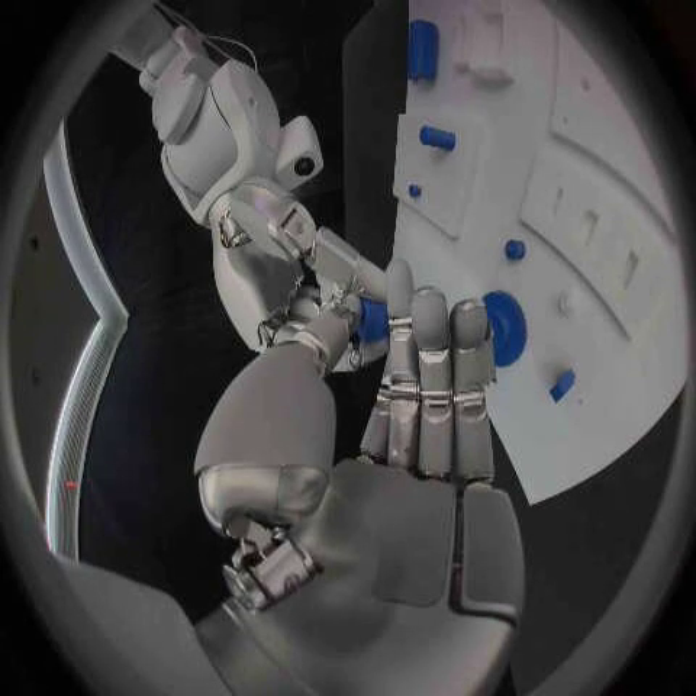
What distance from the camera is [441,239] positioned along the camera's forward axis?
0.22 metres

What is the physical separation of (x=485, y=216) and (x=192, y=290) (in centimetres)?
174.3

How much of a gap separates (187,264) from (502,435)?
1.85 meters

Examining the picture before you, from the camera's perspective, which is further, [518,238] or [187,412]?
[187,412]

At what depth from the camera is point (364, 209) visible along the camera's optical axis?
450 mm

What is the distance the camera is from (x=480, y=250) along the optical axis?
0.17 meters

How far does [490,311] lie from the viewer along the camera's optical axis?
0.520ft

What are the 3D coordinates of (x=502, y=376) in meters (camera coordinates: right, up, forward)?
(0.159, -0.024, 0.173)

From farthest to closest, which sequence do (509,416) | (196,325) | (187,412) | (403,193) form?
(196,325), (187,412), (403,193), (509,416)

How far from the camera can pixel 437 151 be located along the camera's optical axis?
0.547 ft

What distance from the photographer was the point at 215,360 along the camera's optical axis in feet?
2.88

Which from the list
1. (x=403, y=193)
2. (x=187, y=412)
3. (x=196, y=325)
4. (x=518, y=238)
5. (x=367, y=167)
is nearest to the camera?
(x=518, y=238)

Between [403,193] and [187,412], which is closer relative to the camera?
[403,193]

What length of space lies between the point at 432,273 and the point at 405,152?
0.14 m

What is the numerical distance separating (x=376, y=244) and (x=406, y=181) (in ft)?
0.66

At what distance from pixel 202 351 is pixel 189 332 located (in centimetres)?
21.7

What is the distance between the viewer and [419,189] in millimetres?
214

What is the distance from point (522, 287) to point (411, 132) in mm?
204

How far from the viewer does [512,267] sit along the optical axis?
138mm

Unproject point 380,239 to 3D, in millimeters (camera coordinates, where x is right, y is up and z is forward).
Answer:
(65, 190, 410)

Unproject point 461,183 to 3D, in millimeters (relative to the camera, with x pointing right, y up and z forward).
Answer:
(110, 131, 154)

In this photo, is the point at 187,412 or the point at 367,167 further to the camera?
the point at 187,412

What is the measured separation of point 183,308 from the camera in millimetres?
1105
